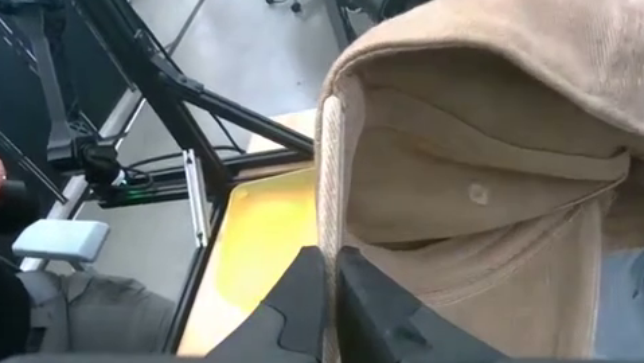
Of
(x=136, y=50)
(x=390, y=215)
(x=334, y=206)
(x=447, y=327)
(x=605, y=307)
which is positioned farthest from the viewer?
(x=136, y=50)

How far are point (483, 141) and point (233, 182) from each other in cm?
58.7

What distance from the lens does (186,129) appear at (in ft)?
2.06

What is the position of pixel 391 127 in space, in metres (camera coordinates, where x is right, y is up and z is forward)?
(0.025, 0.020, 0.166)

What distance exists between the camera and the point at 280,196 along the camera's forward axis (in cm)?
68.5

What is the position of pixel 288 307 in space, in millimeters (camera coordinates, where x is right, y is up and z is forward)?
(-6, -21, 72)

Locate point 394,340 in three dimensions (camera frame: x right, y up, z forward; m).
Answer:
(0.010, -0.023, 0.063)

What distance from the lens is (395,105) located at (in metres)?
0.16

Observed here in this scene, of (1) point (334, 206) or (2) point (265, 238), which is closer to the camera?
(1) point (334, 206)

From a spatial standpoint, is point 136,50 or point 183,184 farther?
point 183,184

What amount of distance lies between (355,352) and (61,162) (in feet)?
2.53

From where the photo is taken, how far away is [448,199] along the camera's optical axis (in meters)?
0.17

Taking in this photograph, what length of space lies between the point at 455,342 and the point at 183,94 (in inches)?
22.72

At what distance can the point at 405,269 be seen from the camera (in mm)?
169

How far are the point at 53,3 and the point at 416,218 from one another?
823 millimetres

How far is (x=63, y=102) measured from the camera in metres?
0.73

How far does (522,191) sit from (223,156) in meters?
0.60

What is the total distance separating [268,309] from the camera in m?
0.07

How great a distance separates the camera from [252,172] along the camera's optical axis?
72.4cm

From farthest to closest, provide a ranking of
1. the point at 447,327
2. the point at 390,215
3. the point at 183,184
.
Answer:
1. the point at 183,184
2. the point at 390,215
3. the point at 447,327

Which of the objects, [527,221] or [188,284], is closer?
[527,221]

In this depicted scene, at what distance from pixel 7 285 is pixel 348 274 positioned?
919 mm

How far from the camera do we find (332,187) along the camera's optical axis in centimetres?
11.1
